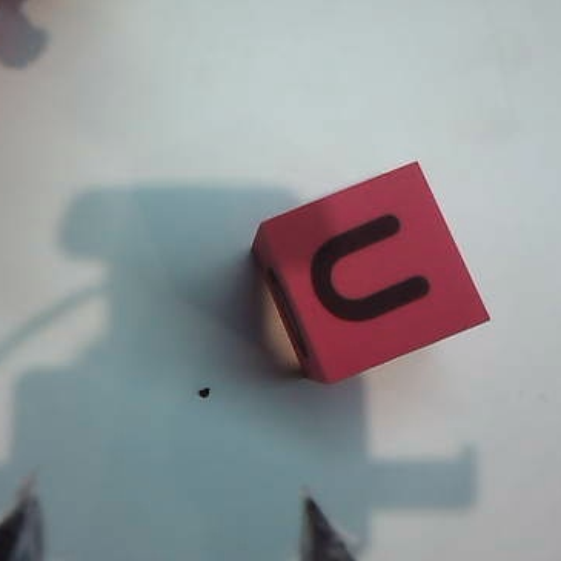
Which way must the camera pan, right or left, for the red block at (369, 282) to leave the frame without ever passing the middle?
left
Would it be wrong to say the gripper is to the right of the red block at (369, 282) in the wrist camera image?
yes
